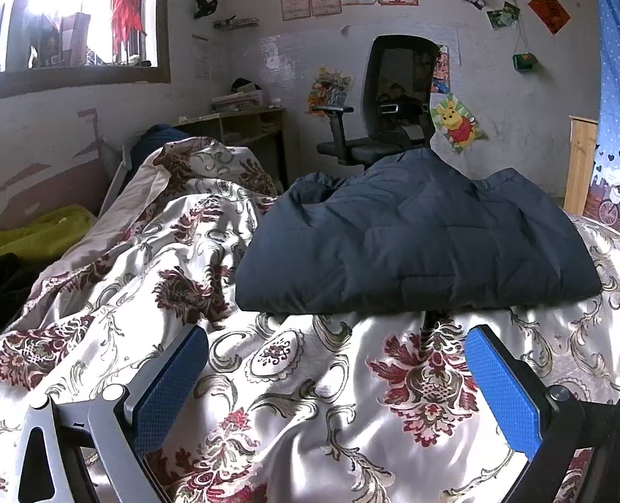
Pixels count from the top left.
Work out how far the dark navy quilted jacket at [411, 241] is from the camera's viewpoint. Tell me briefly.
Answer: 33.7 centimetres.
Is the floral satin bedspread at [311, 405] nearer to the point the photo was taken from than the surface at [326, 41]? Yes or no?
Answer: yes
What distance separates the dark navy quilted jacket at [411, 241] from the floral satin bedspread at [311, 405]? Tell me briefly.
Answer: That's roughly 20.9 centimetres.
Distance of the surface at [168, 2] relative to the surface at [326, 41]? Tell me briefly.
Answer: roughly 111.7 centimetres
